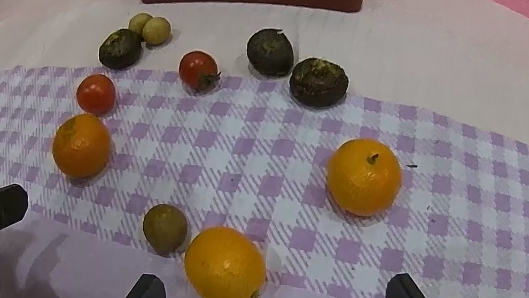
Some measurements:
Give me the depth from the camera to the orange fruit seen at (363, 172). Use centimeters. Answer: 16.1 cm or so.
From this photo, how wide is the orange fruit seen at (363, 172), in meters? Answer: Best guess: 0.039 m.
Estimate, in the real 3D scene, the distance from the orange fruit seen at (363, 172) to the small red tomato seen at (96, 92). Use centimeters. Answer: Straight line: 18.9 cm.
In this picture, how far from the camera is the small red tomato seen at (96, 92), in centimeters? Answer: Approximately 20.6 cm.
